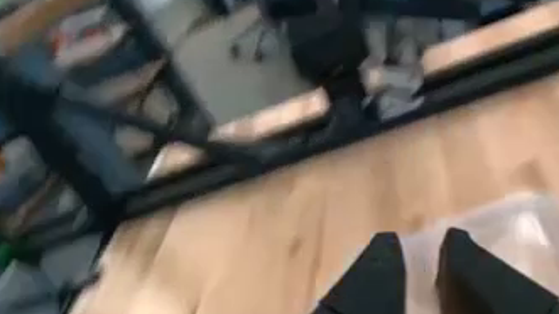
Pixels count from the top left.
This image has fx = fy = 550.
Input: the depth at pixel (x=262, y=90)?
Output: Roughly 3.010 meters
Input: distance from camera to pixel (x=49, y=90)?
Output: Roughly 0.687 meters
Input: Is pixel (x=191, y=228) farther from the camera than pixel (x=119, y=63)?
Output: No
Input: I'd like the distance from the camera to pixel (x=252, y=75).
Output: Roughly 3.262 meters
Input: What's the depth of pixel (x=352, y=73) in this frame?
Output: Roughly 0.622 meters
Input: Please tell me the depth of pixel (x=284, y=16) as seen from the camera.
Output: Roughly 0.297 meters
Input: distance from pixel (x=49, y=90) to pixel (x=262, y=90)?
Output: Roughly 2.347 meters
